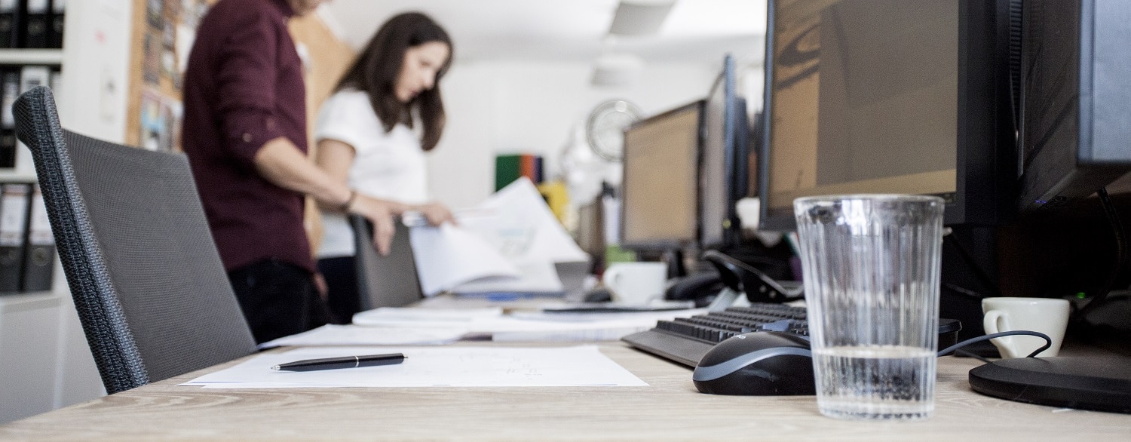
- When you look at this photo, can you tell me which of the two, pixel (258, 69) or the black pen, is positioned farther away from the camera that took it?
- Pixel (258, 69)
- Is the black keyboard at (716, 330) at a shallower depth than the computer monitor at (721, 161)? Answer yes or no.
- Yes
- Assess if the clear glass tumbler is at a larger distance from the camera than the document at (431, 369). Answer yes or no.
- No
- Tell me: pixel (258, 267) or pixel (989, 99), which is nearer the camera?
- Pixel (989, 99)
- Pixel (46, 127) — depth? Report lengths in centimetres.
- About 67.8 cm
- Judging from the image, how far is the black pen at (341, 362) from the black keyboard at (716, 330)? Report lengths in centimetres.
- About 26.9 cm
